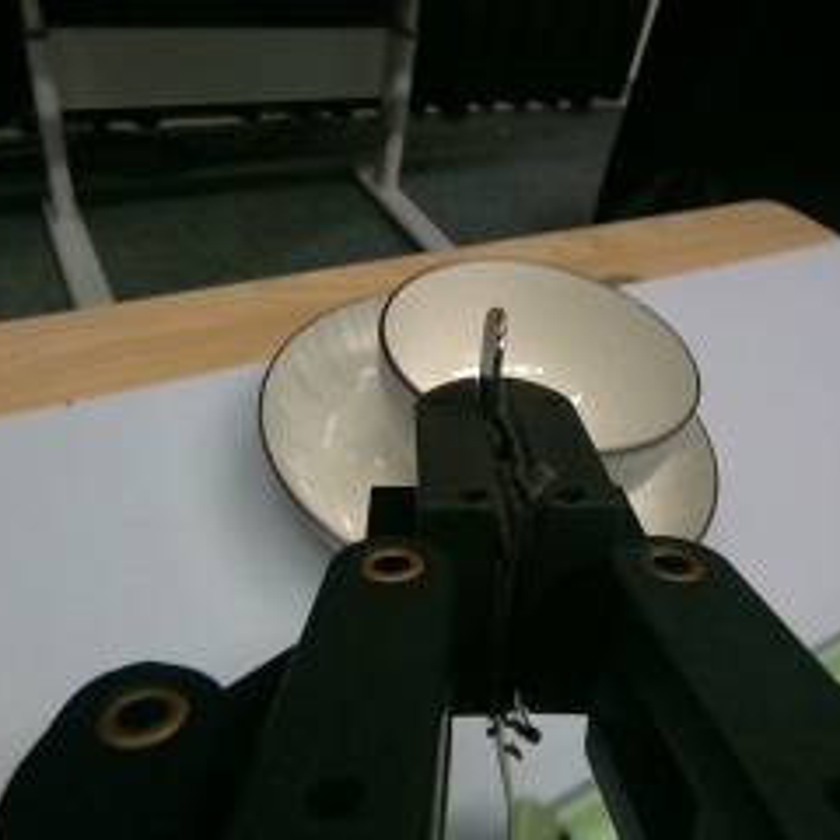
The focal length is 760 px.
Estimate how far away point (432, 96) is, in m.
2.271
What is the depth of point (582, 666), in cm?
8.5
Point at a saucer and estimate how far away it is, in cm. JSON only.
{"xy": [337, 435], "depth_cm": 31.0}
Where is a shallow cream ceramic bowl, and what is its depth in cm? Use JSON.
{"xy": [589, 344], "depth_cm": 30.4}
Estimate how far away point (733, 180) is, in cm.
128.4
